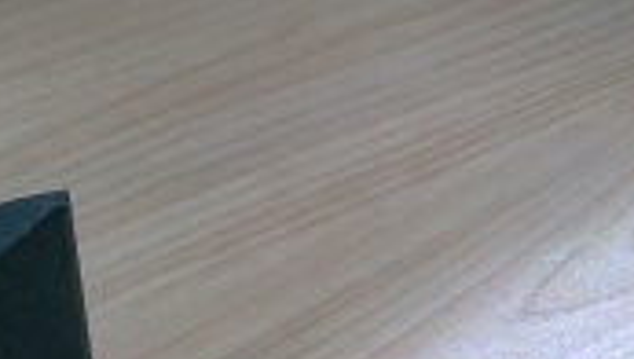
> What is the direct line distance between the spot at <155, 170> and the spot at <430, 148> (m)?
0.053 m.
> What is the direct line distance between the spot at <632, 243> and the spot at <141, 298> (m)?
0.082 m.
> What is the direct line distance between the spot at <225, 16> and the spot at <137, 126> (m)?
0.048 m.
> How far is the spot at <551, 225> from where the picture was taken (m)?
0.136 m.
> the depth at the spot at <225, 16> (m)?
0.202 m.
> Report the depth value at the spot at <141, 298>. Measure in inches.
5.1 in.
